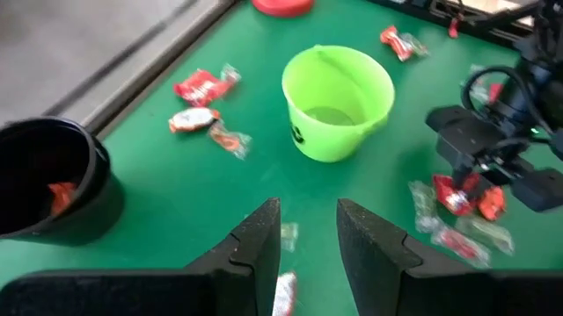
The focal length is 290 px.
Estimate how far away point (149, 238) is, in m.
0.386
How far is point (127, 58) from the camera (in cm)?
169.2
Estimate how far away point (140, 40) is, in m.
1.768
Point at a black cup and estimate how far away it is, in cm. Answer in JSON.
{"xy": [54, 154], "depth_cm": 38.3}
